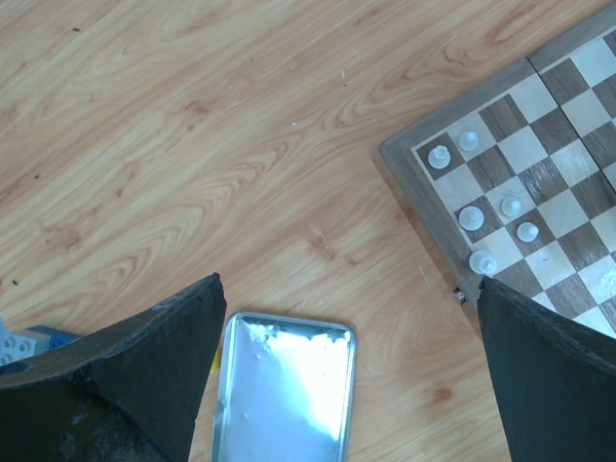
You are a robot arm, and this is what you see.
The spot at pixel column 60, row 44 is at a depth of 47.9 cm.
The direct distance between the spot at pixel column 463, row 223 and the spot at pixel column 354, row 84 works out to 16.3 cm.
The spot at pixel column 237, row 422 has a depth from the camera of 41.9 cm.
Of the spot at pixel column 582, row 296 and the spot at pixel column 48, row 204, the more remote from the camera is the spot at pixel column 48, row 204.
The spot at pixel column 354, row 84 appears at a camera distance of 40.7 cm.
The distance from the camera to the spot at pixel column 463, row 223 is 35.3 cm.
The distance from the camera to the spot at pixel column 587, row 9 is 36.1 cm.
